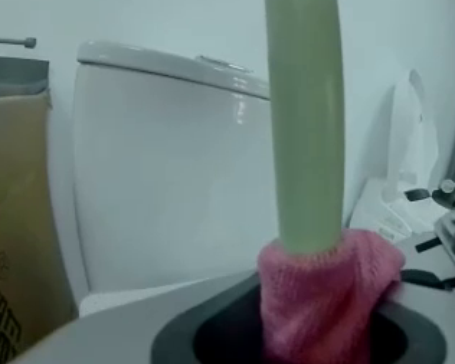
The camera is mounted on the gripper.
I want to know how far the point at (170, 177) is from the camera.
It's roughly 282 mm from the lens.

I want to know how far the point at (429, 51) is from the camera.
It's roughly 750 mm from the lens.

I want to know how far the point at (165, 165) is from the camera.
It's roughly 275 mm from the lens.

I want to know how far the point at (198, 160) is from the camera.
It's roughly 288 mm from the lens.

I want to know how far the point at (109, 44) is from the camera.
It's roughly 205 mm from the lens.

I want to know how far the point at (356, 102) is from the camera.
It's roughly 649 mm from the lens.

